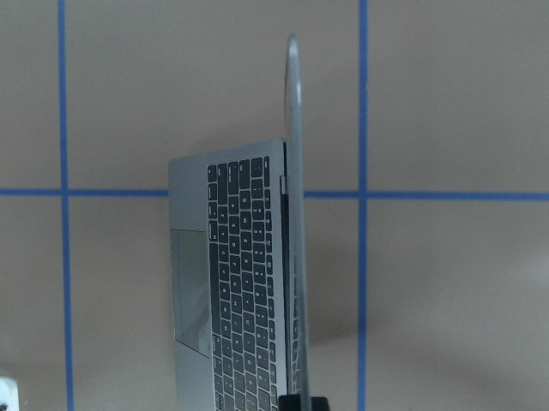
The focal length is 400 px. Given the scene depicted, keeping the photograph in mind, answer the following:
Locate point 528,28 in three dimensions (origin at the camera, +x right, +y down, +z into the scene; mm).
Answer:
(294, -207, 458)

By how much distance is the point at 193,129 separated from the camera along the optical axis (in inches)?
20.48

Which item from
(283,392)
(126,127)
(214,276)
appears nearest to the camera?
(283,392)

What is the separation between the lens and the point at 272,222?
0.347 m

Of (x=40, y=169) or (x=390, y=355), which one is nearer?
(x=390, y=355)

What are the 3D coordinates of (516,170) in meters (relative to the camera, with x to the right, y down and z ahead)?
(0.283, -0.043, 0.464)

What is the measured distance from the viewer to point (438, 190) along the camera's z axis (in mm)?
478

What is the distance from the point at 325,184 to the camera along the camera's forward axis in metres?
0.497

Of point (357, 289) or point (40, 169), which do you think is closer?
point (357, 289)

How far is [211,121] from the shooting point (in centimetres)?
51.6

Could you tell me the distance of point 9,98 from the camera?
558 mm

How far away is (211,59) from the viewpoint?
0.514m

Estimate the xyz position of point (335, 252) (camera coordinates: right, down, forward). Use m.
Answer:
(0.077, 0.056, 0.496)

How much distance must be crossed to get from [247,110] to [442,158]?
0.246 m

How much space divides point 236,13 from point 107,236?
1.118 feet

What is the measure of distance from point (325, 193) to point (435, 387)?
0.897 feet

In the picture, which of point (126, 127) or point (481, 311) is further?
point (126, 127)

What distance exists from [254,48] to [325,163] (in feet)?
0.568

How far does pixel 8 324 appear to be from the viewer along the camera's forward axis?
56.8 centimetres

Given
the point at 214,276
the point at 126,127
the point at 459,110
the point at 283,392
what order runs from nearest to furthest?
the point at 283,392 < the point at 214,276 < the point at 459,110 < the point at 126,127

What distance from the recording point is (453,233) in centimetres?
47.7

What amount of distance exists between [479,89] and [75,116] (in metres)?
0.519

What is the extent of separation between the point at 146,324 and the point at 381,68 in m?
0.450
